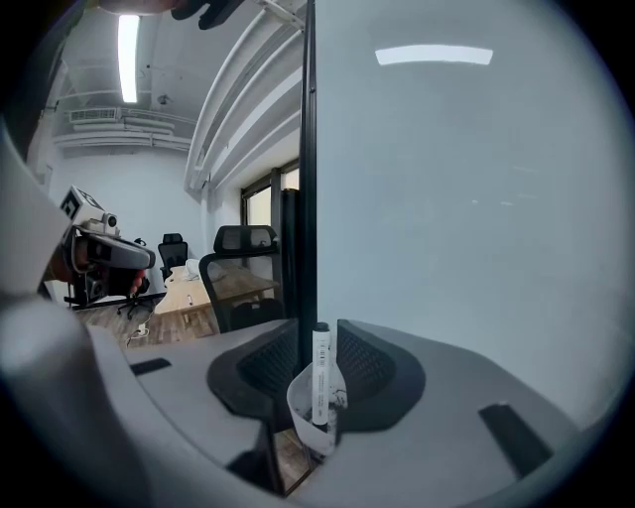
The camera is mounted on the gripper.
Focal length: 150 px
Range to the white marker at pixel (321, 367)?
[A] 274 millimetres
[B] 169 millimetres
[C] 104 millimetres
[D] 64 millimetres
C
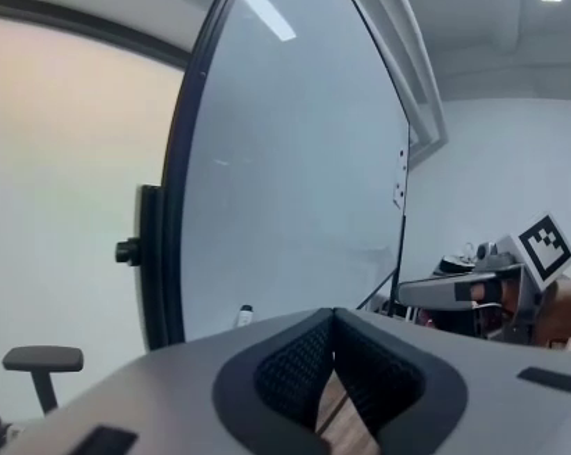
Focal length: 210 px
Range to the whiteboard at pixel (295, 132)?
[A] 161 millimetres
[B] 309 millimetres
B
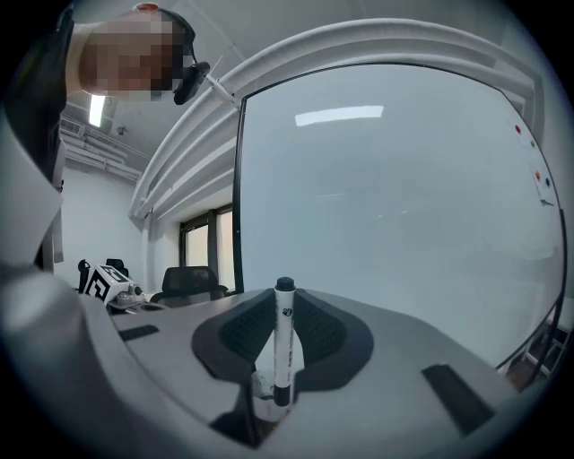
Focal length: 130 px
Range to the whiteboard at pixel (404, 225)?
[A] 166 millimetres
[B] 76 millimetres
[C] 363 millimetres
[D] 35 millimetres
A
